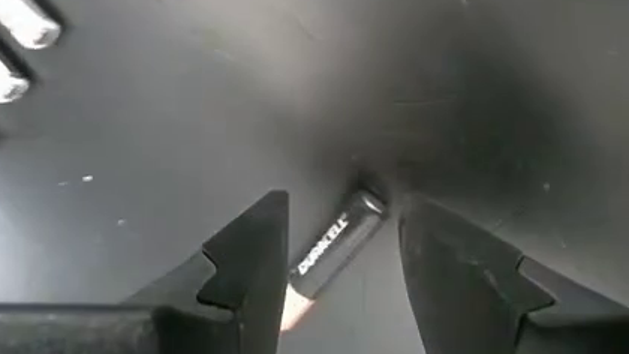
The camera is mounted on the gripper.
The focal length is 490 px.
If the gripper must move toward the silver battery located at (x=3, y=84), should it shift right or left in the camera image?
left
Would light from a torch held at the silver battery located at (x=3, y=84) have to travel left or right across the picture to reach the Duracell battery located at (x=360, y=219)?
right
